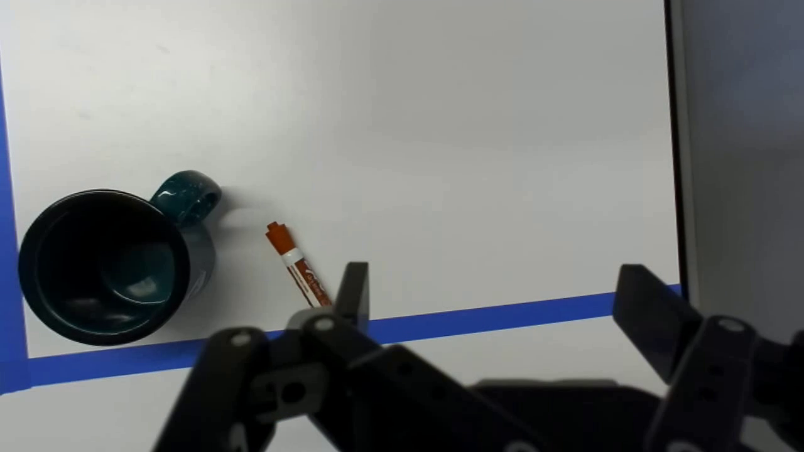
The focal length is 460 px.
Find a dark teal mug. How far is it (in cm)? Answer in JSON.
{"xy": [118, 250], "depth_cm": 37.8}
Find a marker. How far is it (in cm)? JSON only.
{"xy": [277, 234], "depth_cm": 40.6}
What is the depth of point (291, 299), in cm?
41.6
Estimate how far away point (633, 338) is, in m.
0.148
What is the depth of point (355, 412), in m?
0.097
